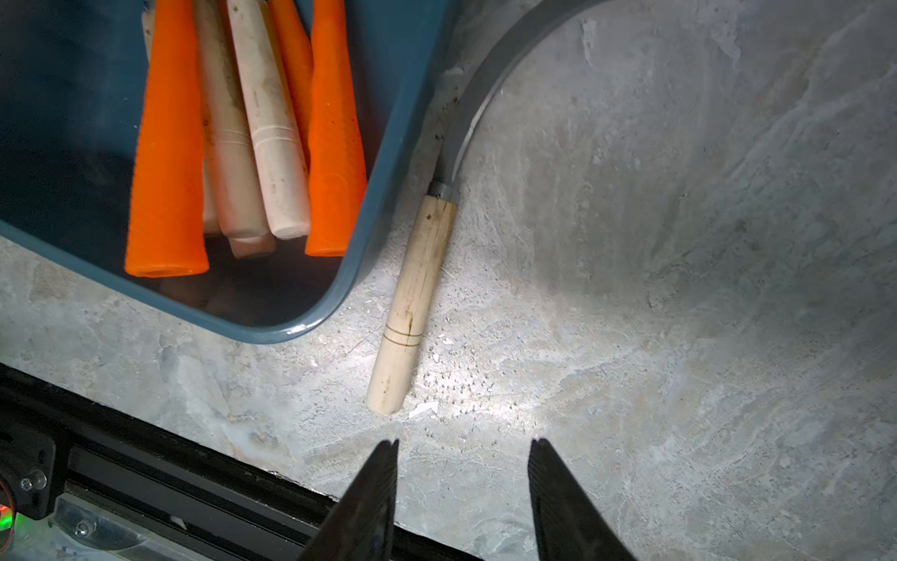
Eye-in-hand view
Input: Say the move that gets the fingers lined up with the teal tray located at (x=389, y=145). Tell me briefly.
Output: The offset is 2.9 cm left and 7.5 cm up.
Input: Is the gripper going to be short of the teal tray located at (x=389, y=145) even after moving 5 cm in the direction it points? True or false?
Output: True
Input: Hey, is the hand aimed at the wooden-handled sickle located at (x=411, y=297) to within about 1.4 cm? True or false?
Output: False
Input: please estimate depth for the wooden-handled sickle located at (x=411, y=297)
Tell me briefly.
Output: Its depth is about 18.5 cm.
